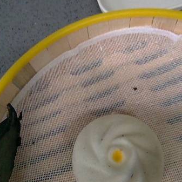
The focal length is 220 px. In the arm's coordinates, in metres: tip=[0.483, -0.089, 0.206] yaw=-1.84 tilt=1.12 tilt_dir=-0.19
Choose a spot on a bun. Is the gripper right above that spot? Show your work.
Bun: at (118, 161)
Where the gripper would land: (112, 136)
Offset right in the picture ≈ 0.003 m
Offset up in the picture ≈ -0.014 m
Picture right, in the arm's axes = (cos(yaw), sin(yaw)) = (cos(-1.84), sin(-1.84)) = (-0.266, -0.964)
Picture up, in the arm's axes = (-sin(yaw), cos(yaw)) = (0.964, -0.266)
Move = offset right · picture right + offset up · picture up = 0.003 · (-0.266, -0.964) + (-0.014) · (0.964, -0.266) = (-0.014, 0.001) m
New position = tip + move = (0.483, -0.089) + (-0.014, 0.001) = (0.469, -0.088) m
Length of the move = √((-0.014)² + 0.001²) = 0.014 m
Lined up (within 0.02 m)? 0.014 < 0.02, so yes
